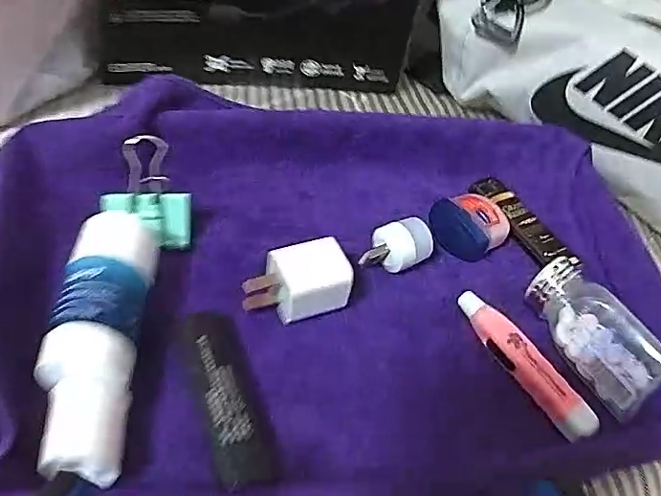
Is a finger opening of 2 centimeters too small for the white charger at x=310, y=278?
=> yes
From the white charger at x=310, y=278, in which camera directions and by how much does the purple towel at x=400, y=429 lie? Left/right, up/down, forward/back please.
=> right 3.7 centimeters / down 6.3 centimeters / back 0.9 centimeters
